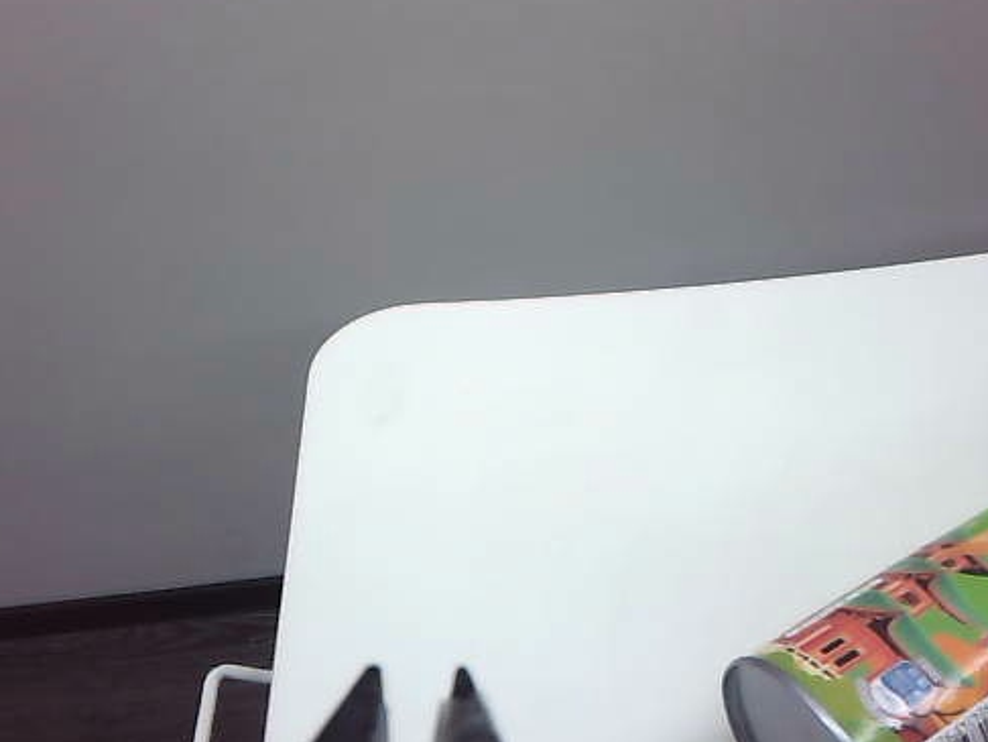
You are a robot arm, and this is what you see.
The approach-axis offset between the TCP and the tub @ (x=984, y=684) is 9.2 cm.
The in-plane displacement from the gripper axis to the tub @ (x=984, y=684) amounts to 12.5 cm right and 10.4 cm down.
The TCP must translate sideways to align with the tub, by 12.5 cm right.
